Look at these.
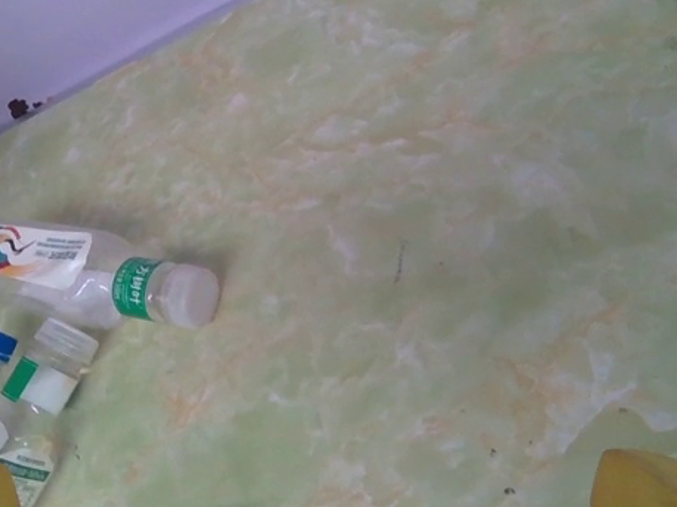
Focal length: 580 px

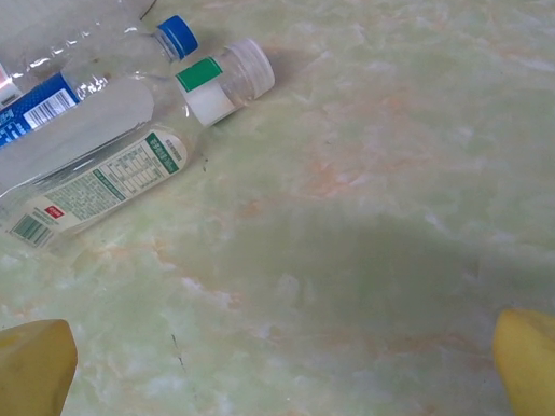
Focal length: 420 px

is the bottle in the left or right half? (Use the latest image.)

left

